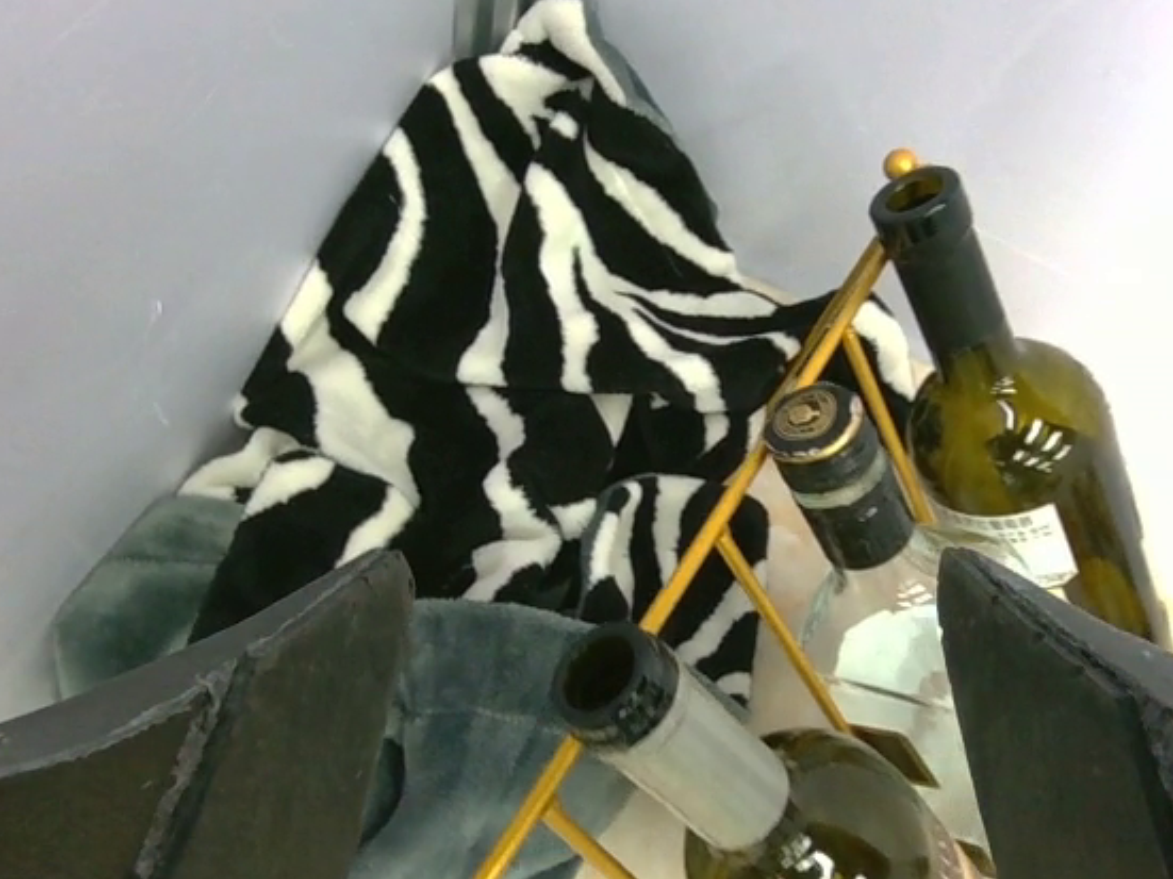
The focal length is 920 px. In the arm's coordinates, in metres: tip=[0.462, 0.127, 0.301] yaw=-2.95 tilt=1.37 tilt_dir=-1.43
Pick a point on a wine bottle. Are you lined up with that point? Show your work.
Wine bottle: pixel (833, 877)
Going straight down, the gripper lands at: (603, 676)
Offset right in the picture ≈ 0.071 m
Offset up in the picture ≈ -0.037 m
Picture right, in the arm's axes = (cos(yaw), sin(yaw)) = (cos(-2.95), sin(-2.95)) = (-0.982, -0.190)
Picture up, in the arm's axes = (-sin(yaw), cos(yaw)) = (0.190, -0.982)
Move = offset right · picture right + offset up · picture up = 0.071 · (-0.982, -0.190) + (-0.037) · (0.190, -0.982) = (-0.077, 0.023) m
Target = tip + move = (0.462, 0.127) + (-0.077, 0.023) = (0.385, 0.150) m
Distance to move = √((-0.077)² + 0.023²) = 0.080 m
Lined up (within 0.02 m)? 0.080 ≥ 0.02, so no
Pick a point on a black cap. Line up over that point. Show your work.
Black cap: pixel (614, 692)
Going straight down, the gripper lands at: (603, 676)
Offset right in the picture ≈ 0.002 m
Offset up in the picture ≈ -0.004 m
Picture right, in the arm's axes = (cos(yaw), sin(yaw)) = (cos(-2.95), sin(-2.95)) = (-0.982, -0.190)
Picture up, in the arm's axes = (-sin(yaw), cos(yaw)) = (0.190, -0.982)
Move = offset right · picture right + offset up · picture up = 0.002 · (-0.982, -0.190) + (-0.004) · (0.190, -0.982) = (-0.003, 0.004) m
Target = tip + move = (0.462, 0.127) + (-0.003, 0.004) = (0.459, 0.131) m
Distance to move = √((-0.003)² + 0.004²) = 0.005 m
Lined up to begin with (within 0.02 m)? 0.005 < 0.02, so yes
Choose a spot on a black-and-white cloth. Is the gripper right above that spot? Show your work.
Black-and-white cloth: pixel (526, 356)
Going straight down, the gripper lands at: (603, 676)
Offset right in the picture ≈ -0.017 m
Offset up in the picture ≈ 0.181 m
Picture right, in the arm's axes = (cos(yaw), sin(yaw)) = (cos(-2.95), sin(-2.95)) = (-0.982, -0.190)
Picture up, in the arm's axes = (-sin(yaw), cos(yaw)) = (0.190, -0.982)
Move = offset right · picture right + offset up · picture up = -0.017 · (-0.982, -0.190) + 0.181 · (0.190, -0.982) = (0.051, -0.175) m
Target = tip + move = (0.462, 0.127) + (0.051, -0.175) = (0.513, -0.048) m
Distance to move = √(0.051² + (-0.175)²) = 0.182 m
Lined up (within 0.02 m)? 0.182 ≥ 0.02, so no
